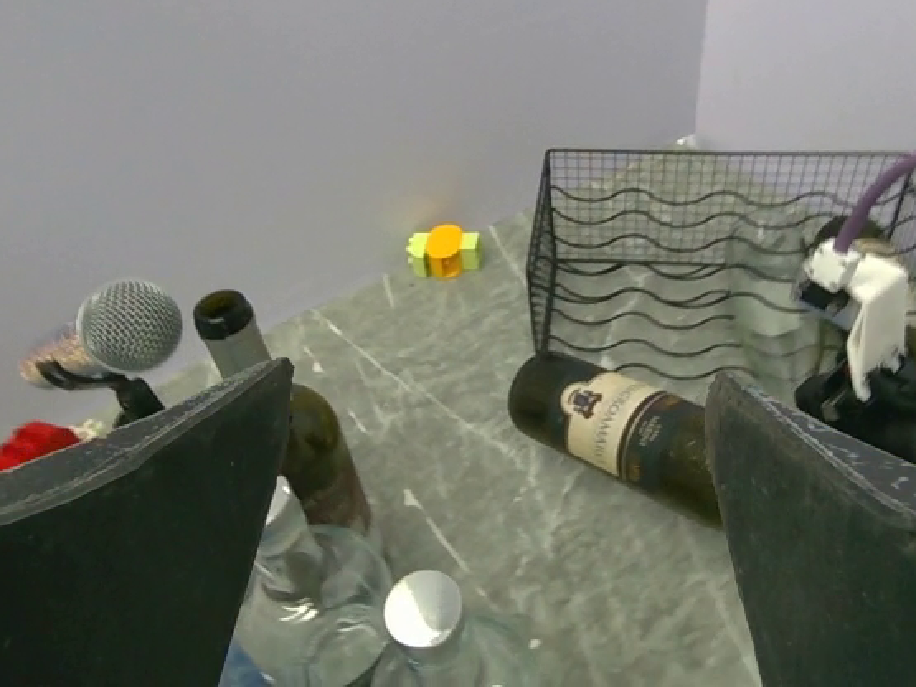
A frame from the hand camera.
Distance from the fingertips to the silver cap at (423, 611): 18.5 centimetres.
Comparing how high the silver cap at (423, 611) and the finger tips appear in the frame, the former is lower.
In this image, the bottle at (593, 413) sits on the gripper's right.
